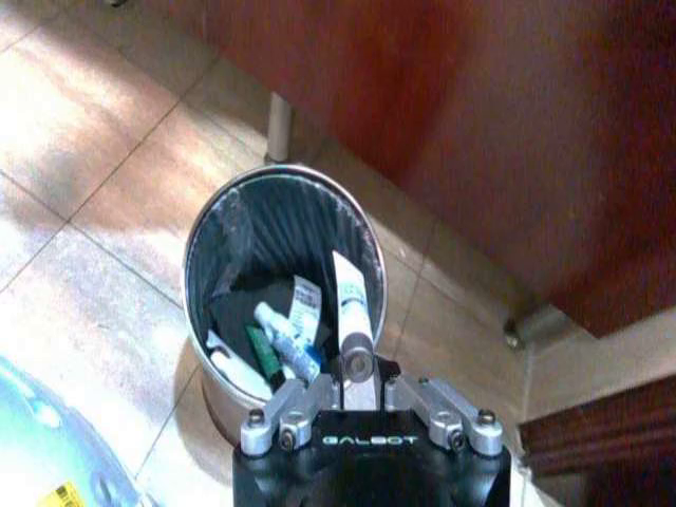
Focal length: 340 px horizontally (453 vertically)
how far is it the spot at pixel (x=408, y=66) to the spot at pixel (x=175, y=476)
(Unit: cm) Number only.
Answer: 54.8
How long would a straight line from the spot at pixel (x=386, y=27) to the spot at pixel (x=200, y=440) be in cm? Number only.
Answer: 52.2
Compare the depth of the spot at pixel (x=85, y=120) and the spot at pixel (x=200, y=440); which is closer to the camera?
Answer: spot at pixel (x=200, y=440)
Give an estimate of the distance between the spot at pixel (x=85, y=120) and the spot at pixel (x=547, y=329). (Unit: cm) Number only.
Answer: 97.5
